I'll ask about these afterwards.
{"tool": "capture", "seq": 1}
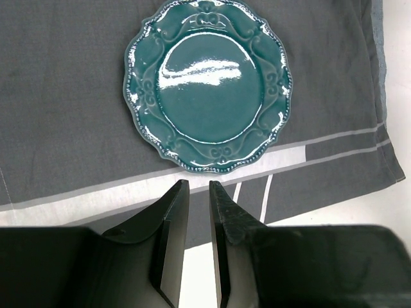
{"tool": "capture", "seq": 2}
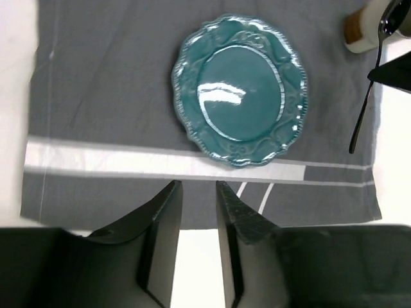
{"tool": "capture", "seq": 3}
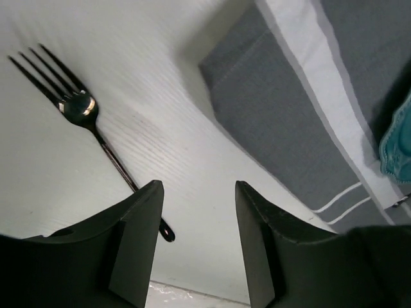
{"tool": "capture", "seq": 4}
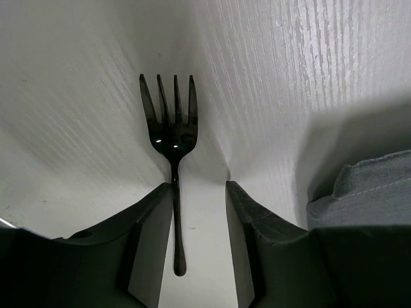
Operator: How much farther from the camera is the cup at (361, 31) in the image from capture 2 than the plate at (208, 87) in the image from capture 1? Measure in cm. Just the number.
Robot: 8.3
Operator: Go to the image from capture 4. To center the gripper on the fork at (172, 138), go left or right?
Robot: left
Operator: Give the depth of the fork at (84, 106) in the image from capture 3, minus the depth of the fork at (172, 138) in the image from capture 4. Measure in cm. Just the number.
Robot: 4.5
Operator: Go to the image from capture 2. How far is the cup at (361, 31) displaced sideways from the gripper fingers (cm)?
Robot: 24.8 to the right
